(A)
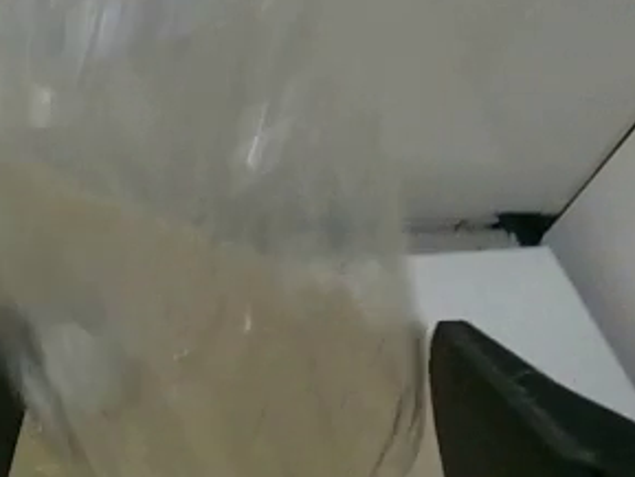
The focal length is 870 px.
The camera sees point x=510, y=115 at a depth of 60.7 cm.
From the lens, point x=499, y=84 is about 57.8 cm away.
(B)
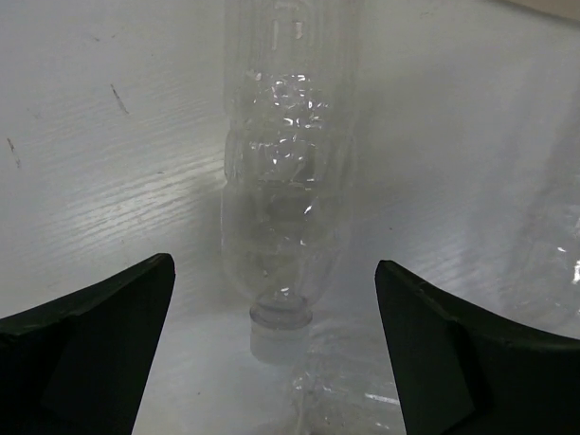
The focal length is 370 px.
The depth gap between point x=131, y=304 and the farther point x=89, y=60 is 8.7 cm.
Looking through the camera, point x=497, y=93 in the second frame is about 21.9 cm away.
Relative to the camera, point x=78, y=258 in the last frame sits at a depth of 21.1 cm.
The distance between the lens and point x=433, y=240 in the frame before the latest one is 66.9 cm.
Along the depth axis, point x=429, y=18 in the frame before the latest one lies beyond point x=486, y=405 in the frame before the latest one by 39.3 cm.
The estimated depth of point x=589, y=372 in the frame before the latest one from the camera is 62.5 cm.
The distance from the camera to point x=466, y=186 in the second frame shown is 22.4 cm.
